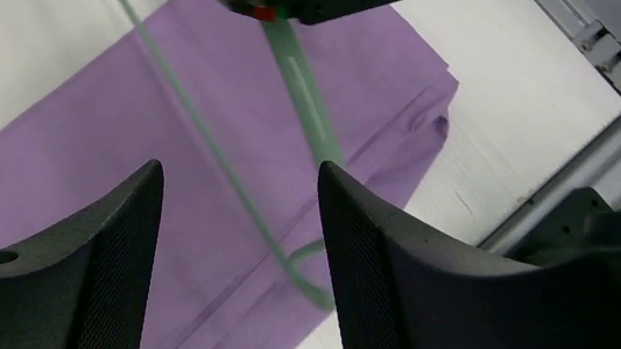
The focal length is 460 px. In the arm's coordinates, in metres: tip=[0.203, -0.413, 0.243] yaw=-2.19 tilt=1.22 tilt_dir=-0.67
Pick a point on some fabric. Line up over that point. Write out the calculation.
Fabric: at (226, 315)
Going straight down, the gripper lands at: (206, 235)
Offset right in the picture: about 0.015 m
Offset up in the picture: about -0.054 m
Picture right, in the arm's axes = (cos(yaw), sin(yaw)) = (cos(-2.19), sin(-2.19)) = (-0.580, -0.814)
Picture up, in the arm's axes = (-sin(yaw), cos(yaw)) = (0.814, -0.580)
Move = offset right * picture right + offset up * picture up = 0.015 * (-0.580, -0.814) + (-0.054) * (0.814, -0.580) = (-0.053, 0.019) m
New position = tip + move = (0.203, -0.413) + (-0.053, 0.019) = (0.150, -0.394) m
Length of the move = sqrt((-0.053)^2 + 0.019^2) = 0.056 m
Already lined up (within 0.02 m)? 0.056 >= 0.02, so no
